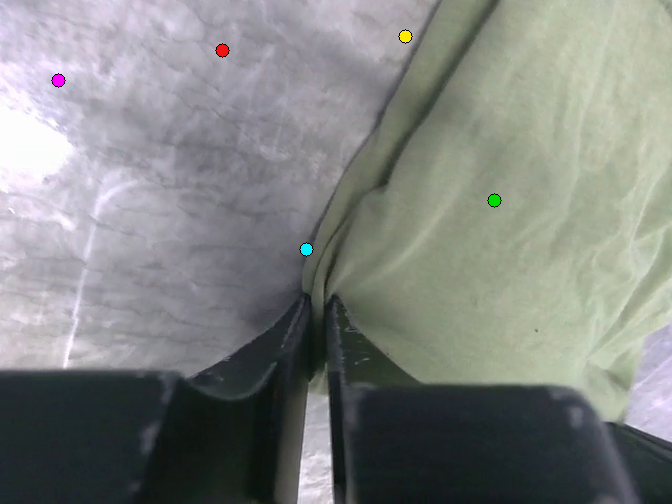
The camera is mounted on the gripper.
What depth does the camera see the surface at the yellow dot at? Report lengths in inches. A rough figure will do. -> ~5 inches
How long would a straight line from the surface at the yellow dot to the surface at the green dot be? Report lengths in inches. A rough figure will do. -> ~3 inches
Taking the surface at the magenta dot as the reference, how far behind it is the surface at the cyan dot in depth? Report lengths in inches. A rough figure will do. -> ~2 inches
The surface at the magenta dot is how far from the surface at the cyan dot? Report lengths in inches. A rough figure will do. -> ~3 inches
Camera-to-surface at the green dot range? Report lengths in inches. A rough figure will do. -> ~6 inches
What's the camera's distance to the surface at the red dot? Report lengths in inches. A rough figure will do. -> ~4 inches
